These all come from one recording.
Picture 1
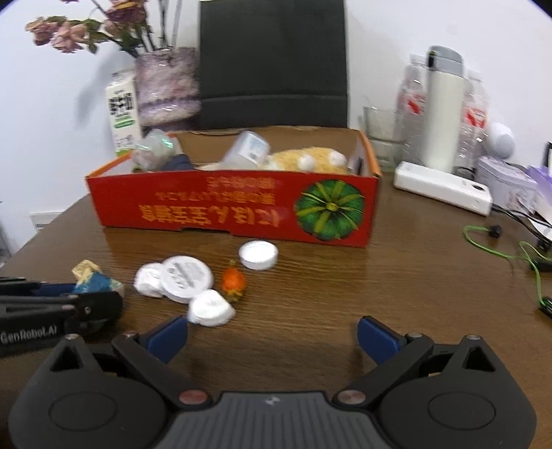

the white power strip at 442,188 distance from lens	0.32m
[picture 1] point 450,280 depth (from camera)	0.20m
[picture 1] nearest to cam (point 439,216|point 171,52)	Point 439,216
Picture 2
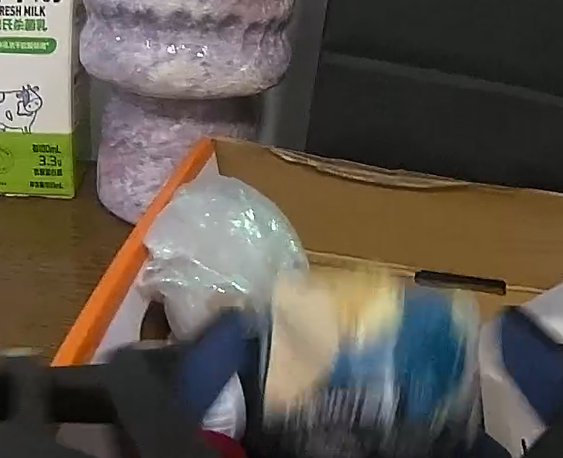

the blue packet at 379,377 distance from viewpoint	0.13m
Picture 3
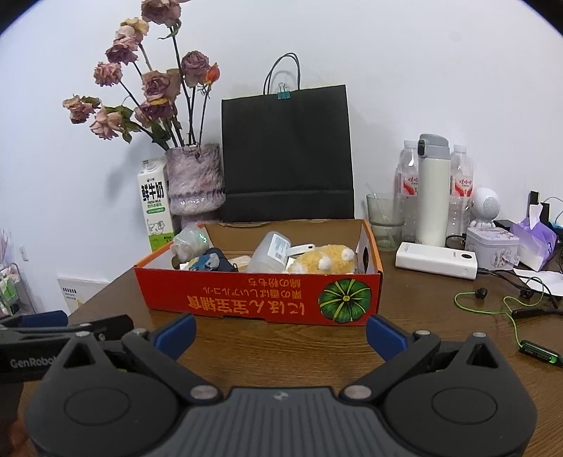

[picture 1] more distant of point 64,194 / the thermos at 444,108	Point 64,194
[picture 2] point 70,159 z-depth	0.38m
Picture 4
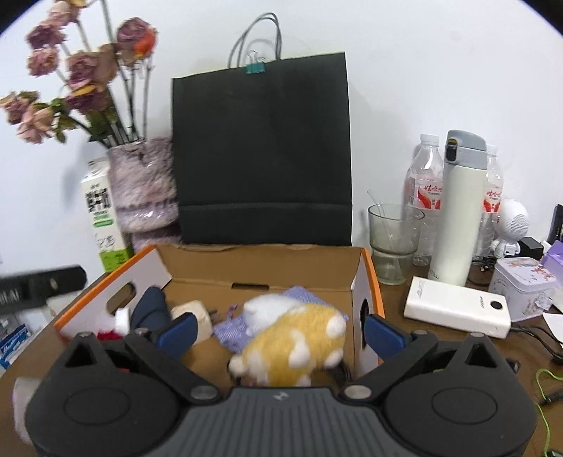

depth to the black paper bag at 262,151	0.33m
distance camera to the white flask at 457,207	0.28m
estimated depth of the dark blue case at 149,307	0.27m
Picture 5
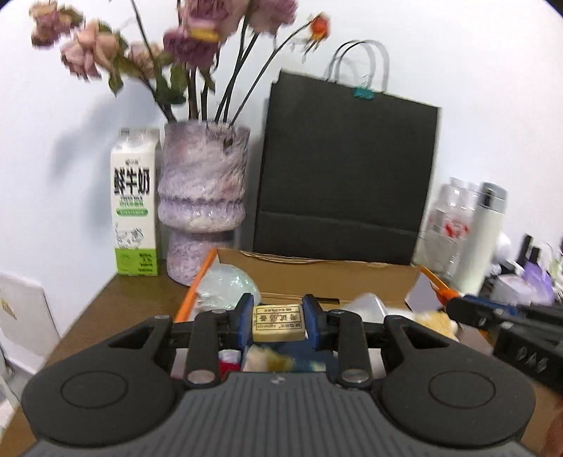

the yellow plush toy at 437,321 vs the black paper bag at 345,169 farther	The black paper bag
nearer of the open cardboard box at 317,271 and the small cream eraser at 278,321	The small cream eraser
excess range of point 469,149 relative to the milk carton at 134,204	0.10m
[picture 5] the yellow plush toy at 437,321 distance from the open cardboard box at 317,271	0.19m
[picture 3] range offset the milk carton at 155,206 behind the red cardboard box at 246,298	0.26m
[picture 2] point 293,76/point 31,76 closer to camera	Point 31,76
